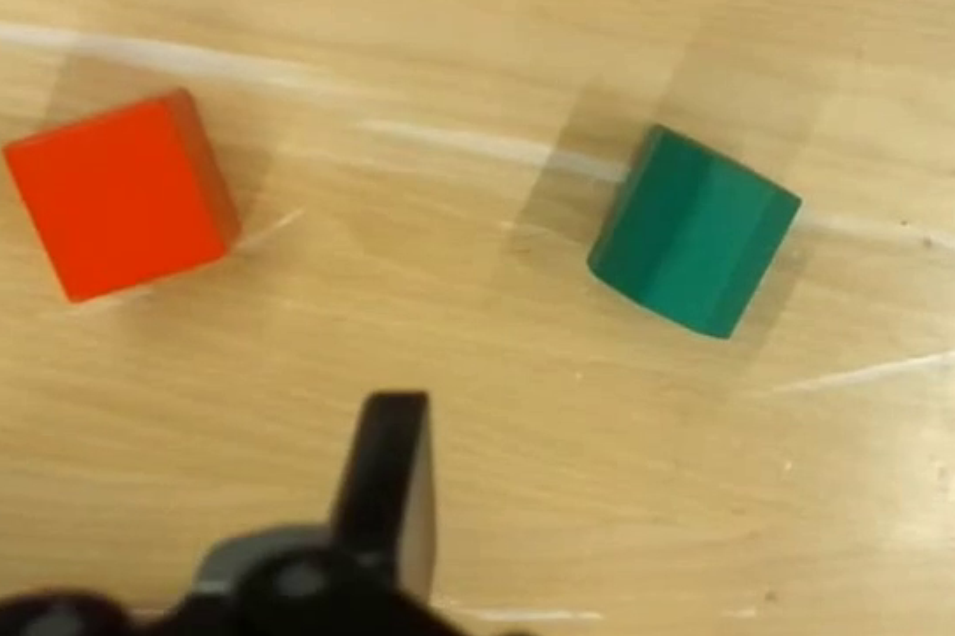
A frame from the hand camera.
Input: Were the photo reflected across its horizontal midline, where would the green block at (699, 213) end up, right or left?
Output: Right.
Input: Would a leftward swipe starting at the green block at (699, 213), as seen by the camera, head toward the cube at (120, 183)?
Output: Yes.
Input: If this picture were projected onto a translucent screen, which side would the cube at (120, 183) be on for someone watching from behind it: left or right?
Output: Right.
